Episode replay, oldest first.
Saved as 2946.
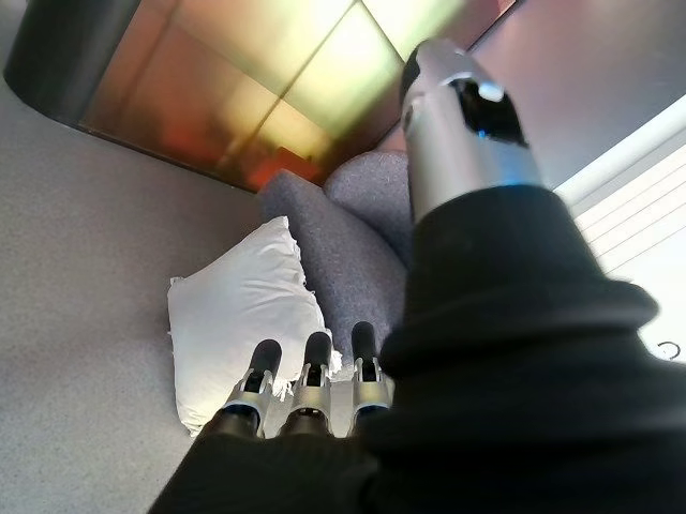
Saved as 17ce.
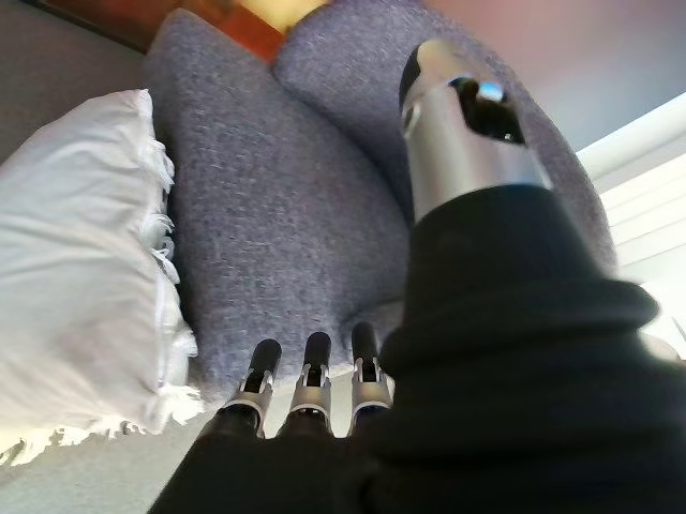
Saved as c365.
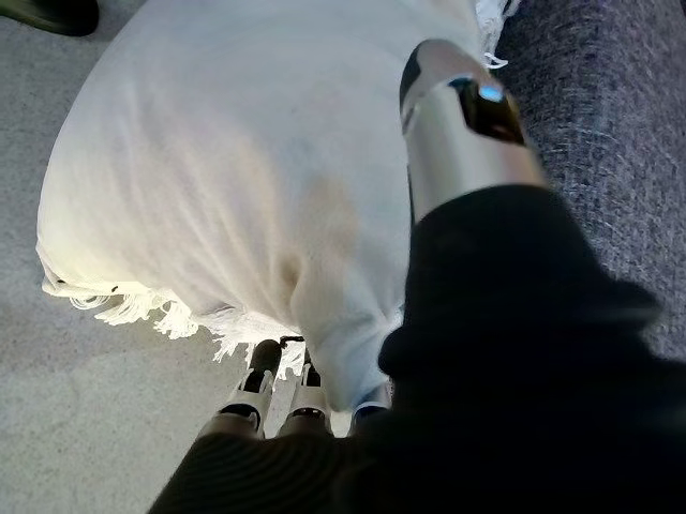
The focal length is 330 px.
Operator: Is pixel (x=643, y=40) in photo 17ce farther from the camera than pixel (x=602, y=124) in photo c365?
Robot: yes
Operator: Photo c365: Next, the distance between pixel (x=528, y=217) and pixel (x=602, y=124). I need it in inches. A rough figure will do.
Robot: 10
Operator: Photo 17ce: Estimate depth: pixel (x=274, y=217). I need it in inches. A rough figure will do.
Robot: 17
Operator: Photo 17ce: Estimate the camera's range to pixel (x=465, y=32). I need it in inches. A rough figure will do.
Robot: 26
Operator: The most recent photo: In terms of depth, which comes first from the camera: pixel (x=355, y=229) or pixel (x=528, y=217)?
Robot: pixel (x=528, y=217)
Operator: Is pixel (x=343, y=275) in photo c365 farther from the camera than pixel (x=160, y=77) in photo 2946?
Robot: no
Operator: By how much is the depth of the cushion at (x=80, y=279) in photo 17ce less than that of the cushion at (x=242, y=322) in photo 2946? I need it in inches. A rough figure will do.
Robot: 14
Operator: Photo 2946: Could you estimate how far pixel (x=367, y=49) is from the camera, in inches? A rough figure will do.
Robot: 47
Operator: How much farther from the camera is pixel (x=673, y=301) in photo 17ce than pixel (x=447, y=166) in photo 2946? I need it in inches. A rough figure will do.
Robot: 55
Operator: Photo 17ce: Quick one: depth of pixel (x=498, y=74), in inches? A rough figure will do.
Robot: 27
